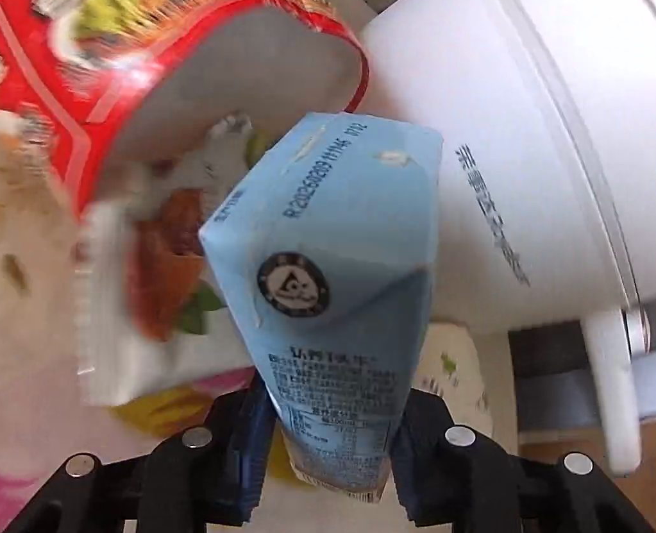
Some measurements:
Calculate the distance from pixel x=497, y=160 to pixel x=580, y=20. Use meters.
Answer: ~0.069 m
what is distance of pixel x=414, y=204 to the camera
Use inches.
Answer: ~2.4 in
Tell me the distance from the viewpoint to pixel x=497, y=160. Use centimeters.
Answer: ~14.4 cm
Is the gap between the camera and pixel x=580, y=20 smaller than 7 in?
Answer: yes
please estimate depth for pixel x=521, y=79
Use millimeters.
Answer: ~127 mm
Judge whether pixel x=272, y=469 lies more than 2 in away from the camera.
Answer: yes
